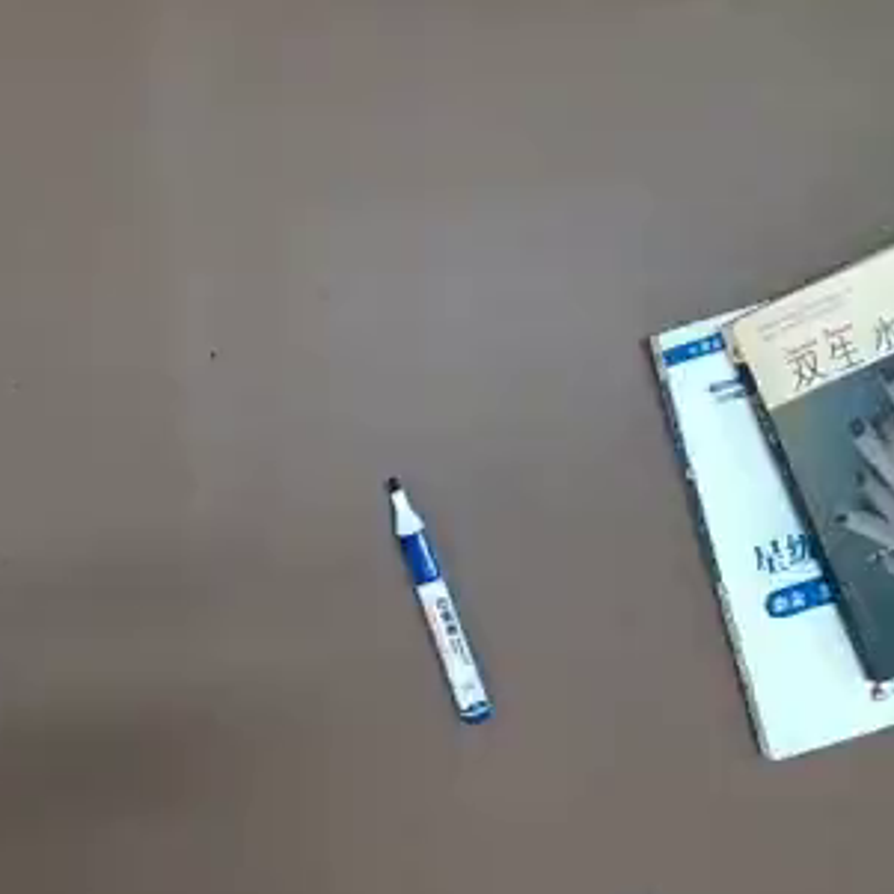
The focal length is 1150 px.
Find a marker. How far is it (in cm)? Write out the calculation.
Location: (411, 539)
Edges: (391, 479), (479, 719)
Span in pixels = √((479 - 391)² + (719 - 479)²) = 256 px
True span ≈ 13.6 cm
Distance = focal length × true span / span in pixels = 1150 × 13.6 / 256 = 61.1 cm
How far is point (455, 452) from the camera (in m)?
0.613
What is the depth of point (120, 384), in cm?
60.6
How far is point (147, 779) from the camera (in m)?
0.620
